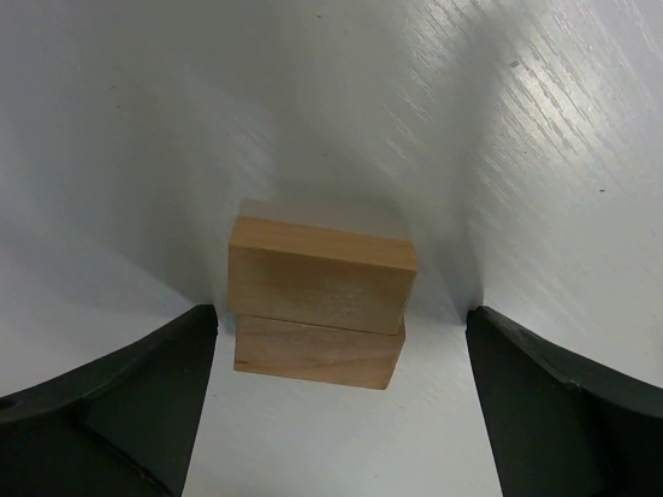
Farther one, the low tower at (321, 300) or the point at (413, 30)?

the low tower at (321, 300)

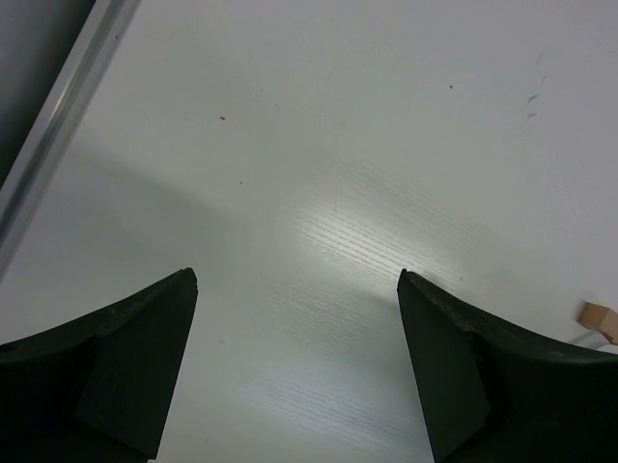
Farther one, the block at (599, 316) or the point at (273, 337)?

the block at (599, 316)

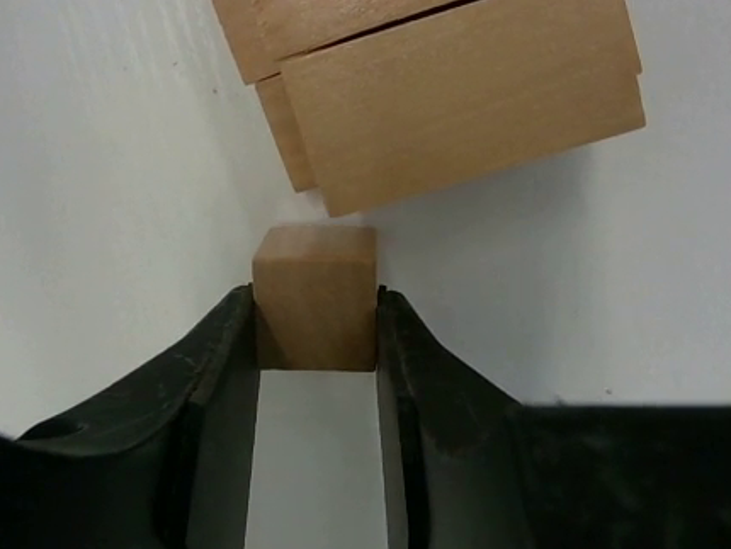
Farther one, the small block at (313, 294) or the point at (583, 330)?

the point at (583, 330)

